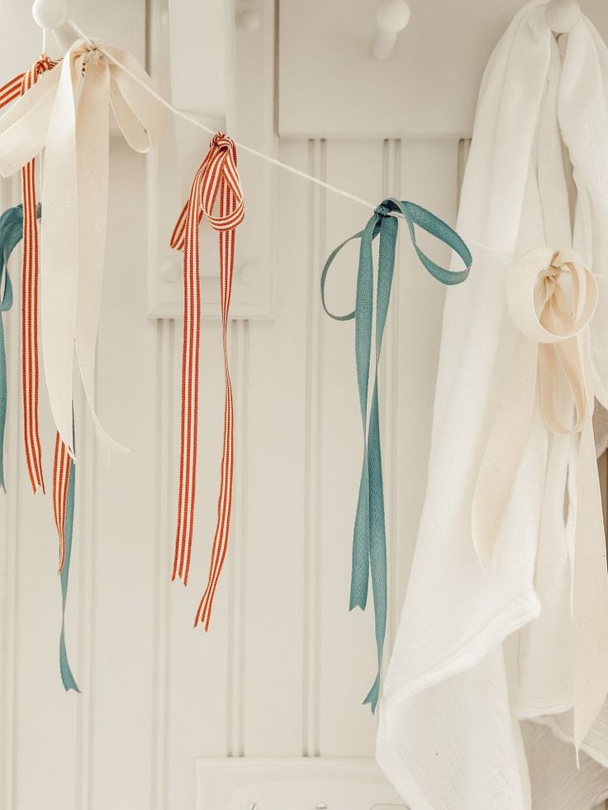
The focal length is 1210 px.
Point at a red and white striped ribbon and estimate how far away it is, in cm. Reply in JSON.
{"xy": [187, 241], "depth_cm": 73.0}
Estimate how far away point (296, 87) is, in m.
0.84
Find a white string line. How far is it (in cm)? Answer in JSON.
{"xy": [212, 131], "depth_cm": 73.2}
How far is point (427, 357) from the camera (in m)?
0.87
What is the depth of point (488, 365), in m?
0.78
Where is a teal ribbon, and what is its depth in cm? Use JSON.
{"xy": [362, 347], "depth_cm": 74.3}
